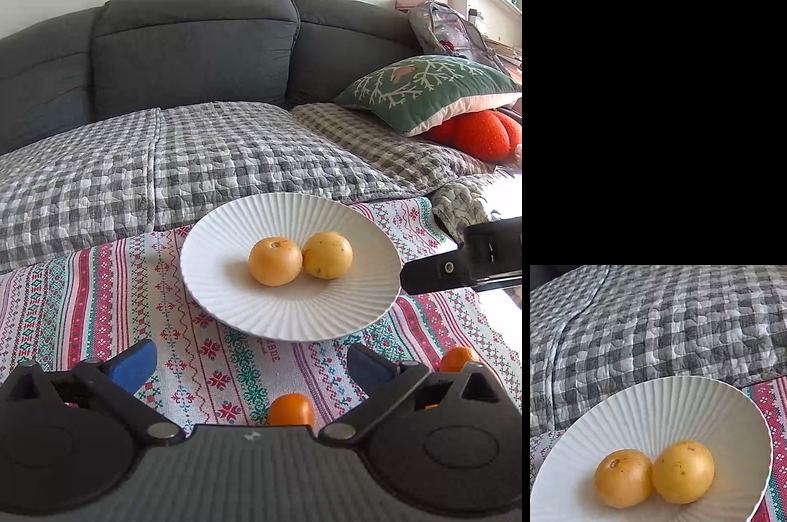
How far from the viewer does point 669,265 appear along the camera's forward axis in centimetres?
60.6

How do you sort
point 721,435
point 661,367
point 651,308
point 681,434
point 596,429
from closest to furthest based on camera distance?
point 721,435, point 681,434, point 596,429, point 661,367, point 651,308

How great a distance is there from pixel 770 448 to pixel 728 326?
0.167m

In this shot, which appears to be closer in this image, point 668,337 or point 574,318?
point 668,337

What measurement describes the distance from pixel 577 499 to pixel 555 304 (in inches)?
18.11

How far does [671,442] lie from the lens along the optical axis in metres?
0.322

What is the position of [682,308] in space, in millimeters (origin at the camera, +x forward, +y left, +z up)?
(414, -27, 101)

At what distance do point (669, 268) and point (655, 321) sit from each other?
0.717 ft

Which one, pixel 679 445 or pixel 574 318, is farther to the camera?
pixel 574 318

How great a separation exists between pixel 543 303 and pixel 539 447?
0.406m

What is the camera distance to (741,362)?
1.128 ft

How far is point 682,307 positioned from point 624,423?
16.1 cm

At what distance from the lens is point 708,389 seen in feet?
1.048

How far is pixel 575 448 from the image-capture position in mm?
337

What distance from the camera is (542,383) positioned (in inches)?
16.86

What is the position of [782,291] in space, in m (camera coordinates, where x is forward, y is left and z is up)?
(0.382, -0.138, 0.123)

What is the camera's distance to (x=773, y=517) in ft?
0.775

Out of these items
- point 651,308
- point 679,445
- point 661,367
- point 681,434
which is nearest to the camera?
point 679,445

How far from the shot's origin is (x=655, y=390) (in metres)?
0.349

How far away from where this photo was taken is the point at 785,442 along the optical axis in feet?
0.933

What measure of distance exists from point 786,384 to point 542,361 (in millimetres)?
302

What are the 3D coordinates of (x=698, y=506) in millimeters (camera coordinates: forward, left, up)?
(260, -30, -85)

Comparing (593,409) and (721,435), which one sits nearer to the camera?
(721,435)
